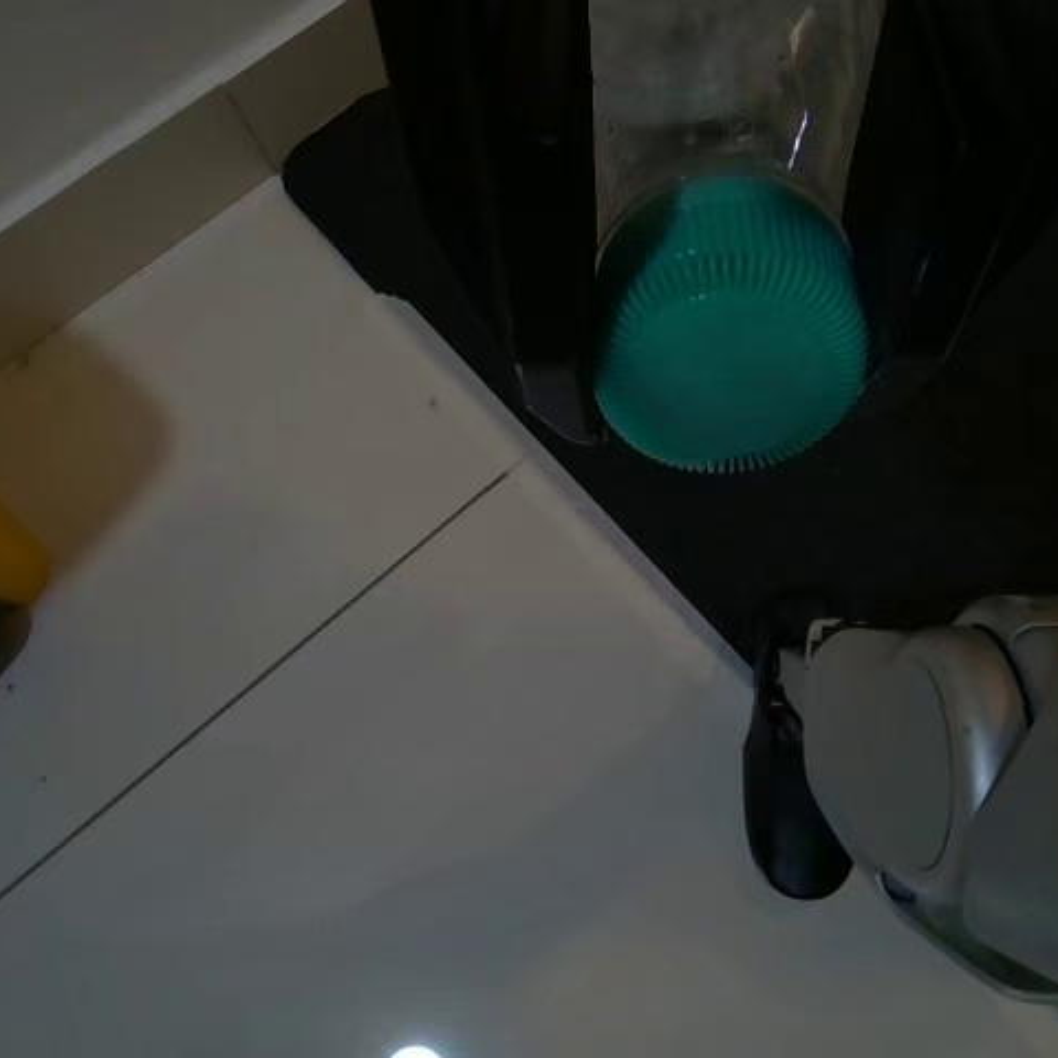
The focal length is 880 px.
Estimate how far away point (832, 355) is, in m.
0.082
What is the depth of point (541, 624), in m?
0.584
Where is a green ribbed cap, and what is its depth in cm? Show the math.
Pixel: (732, 340)
Endpoints: (731, 177), (731, 470)
Size in the image = 470 - 177 = 293 px
Actual size ~ 2.8 cm
Distance = focal length * actual size / size in the image = 880 * 2.8 / 293 = 8.4 cm
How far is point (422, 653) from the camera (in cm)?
57.4
